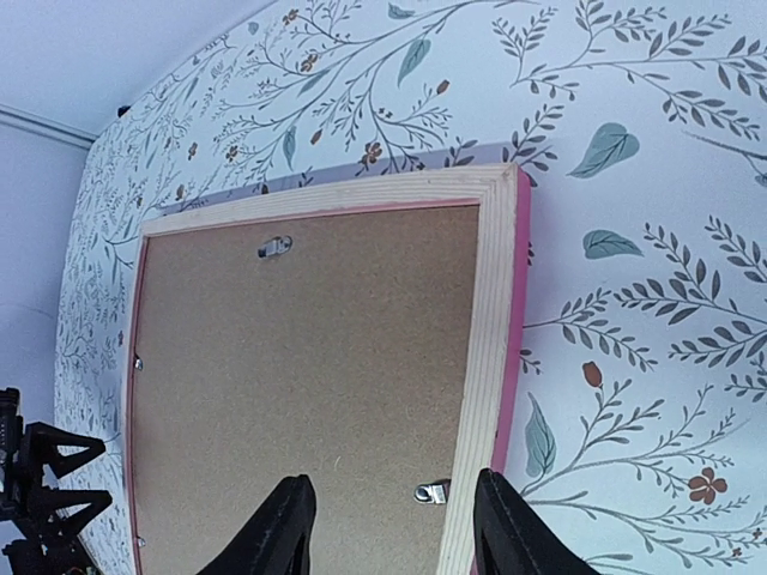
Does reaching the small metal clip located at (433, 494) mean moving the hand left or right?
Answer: right
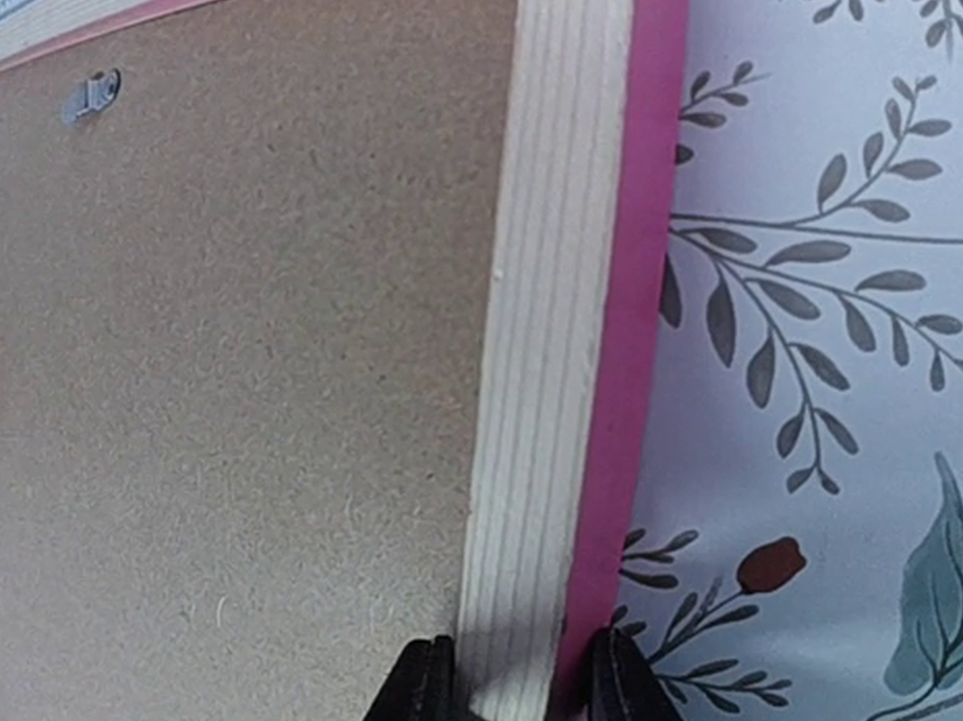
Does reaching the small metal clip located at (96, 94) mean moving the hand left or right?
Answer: left
